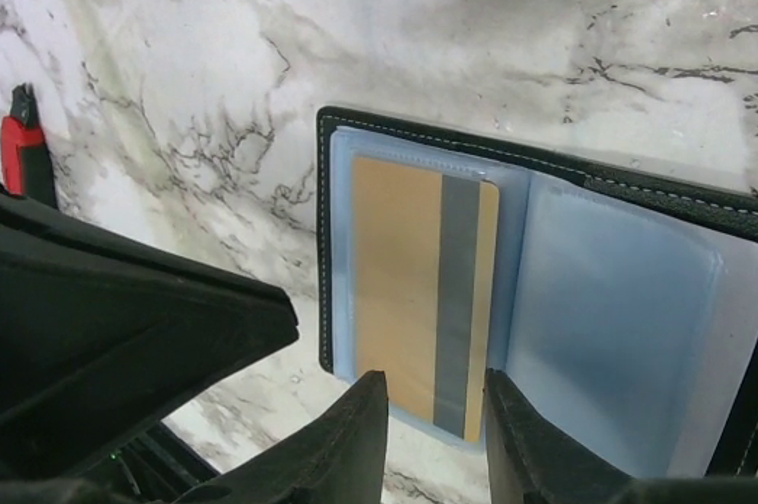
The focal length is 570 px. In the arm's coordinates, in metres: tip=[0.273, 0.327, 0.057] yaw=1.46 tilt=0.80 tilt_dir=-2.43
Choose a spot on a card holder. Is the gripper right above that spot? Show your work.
Card holder: pixel (648, 306)
Spot straight below the gripper: (496, 343)
Error right in the picture ≈ 0.047 m
Error up in the picture ≈ 0.023 m
Picture right, in the arm's axes = (cos(yaw), sin(yaw)) = (cos(1.46), sin(1.46)) = (0.111, 0.994)
Picture up, in the arm's axes = (-sin(yaw), cos(yaw)) = (-0.994, 0.111)
Move = error right × picture right + error up × picture up = 0.047 × (0.111, 0.994) + 0.023 × (-0.994, 0.111) = (-0.018, 0.049) m
Goal = tip + move = (0.273, 0.327) + (-0.018, 0.049) = (0.255, 0.376) m
Distance to move = √((-0.018)² + 0.049²) = 0.052 m
Lined up (within 0.02 m)? 0.052 ≥ 0.02, so no
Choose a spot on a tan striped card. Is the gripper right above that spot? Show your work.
Tan striped card: pixel (426, 223)
Spot straight below the gripper: (496, 343)
Error right in the picture ≈ -0.022 m
Error up in the picture ≈ 0.034 m
Picture right, in the arm's axes = (cos(yaw), sin(yaw)) = (cos(1.46), sin(1.46)) = (0.111, 0.994)
Picture up, in the arm's axes = (-sin(yaw), cos(yaw)) = (-0.994, 0.111)
Move = error right × picture right + error up × picture up = -0.022 × (0.111, 0.994) + 0.034 × (-0.994, 0.111) = (-0.036, -0.018) m
Goal = tip + move = (0.273, 0.327) + (-0.036, -0.018) = (0.237, 0.309) m
Distance to move = √((-0.036)² + (-0.018)²) = 0.040 m
Lined up (within 0.02 m)? 0.040 ≥ 0.02, so no
